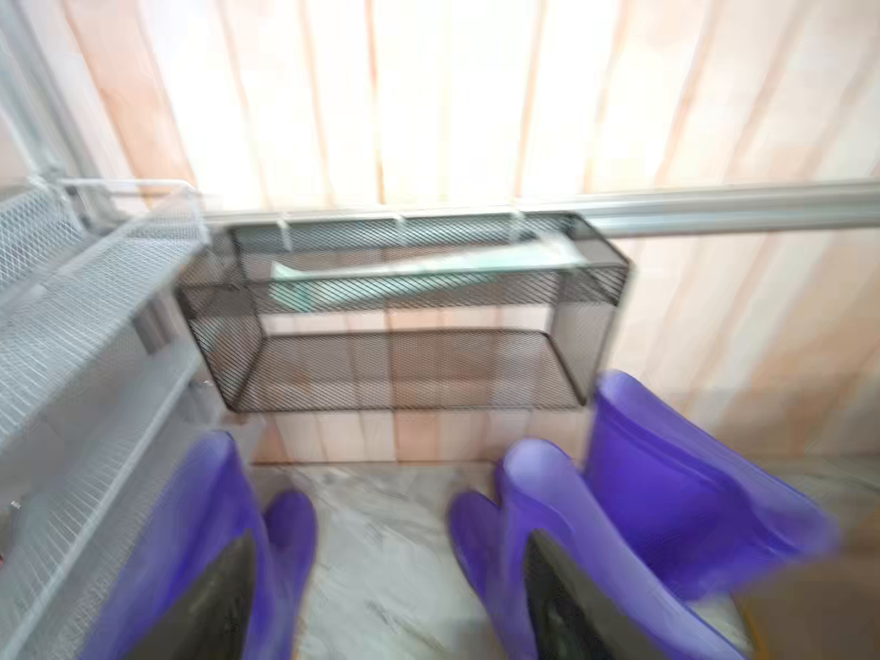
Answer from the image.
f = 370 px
How far must the fingertips go to be at the purple rubber boot located at (x=207, y=510)? (Unit: millimetres) No need to be exact. Leave out the unit.
Answer:
222
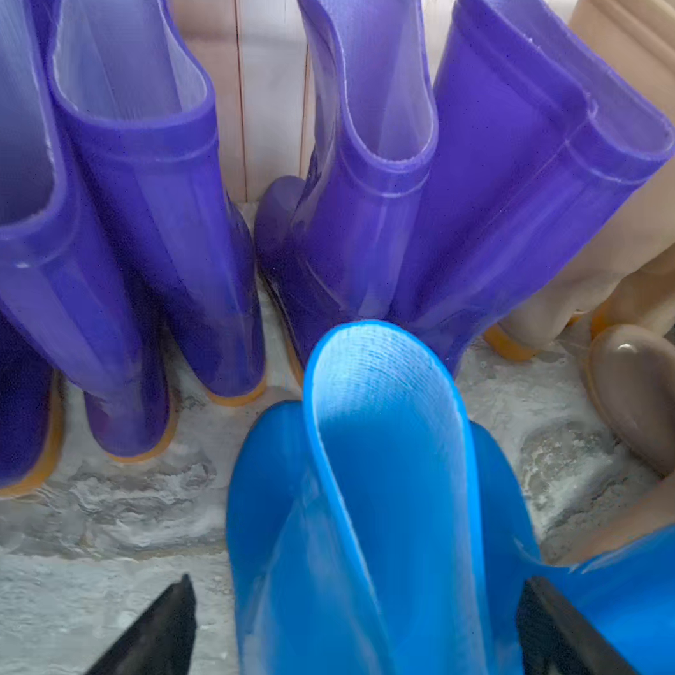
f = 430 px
How far must the fingertips go to be at the purple rain boot located at (x=552, y=139)? (Unit: millimetres) No need to be exact. Leave out the unit.
Answer:
194
